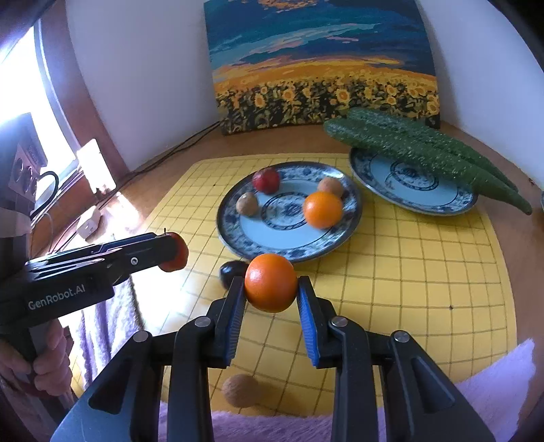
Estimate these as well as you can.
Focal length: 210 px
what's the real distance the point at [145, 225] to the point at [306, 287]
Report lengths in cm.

Approximately 26.5cm.

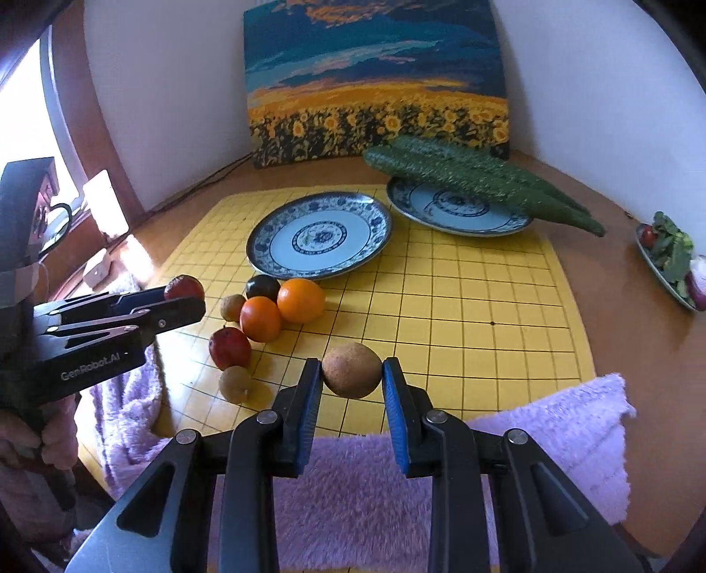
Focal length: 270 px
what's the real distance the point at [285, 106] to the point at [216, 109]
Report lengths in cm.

Approximately 17.8cm.

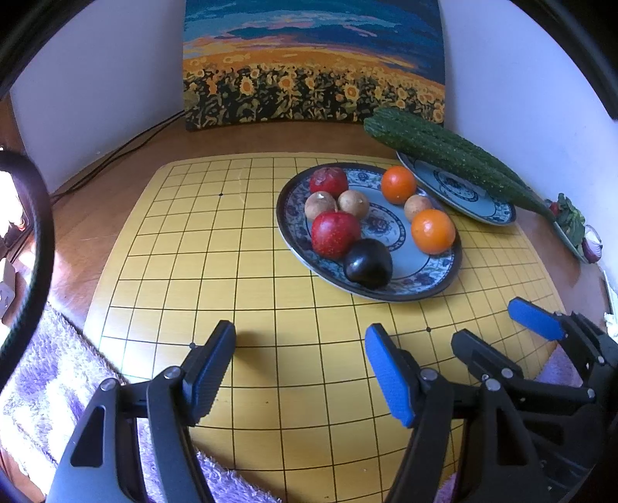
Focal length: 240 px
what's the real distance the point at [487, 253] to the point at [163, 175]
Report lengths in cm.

Approximately 34.8cm.

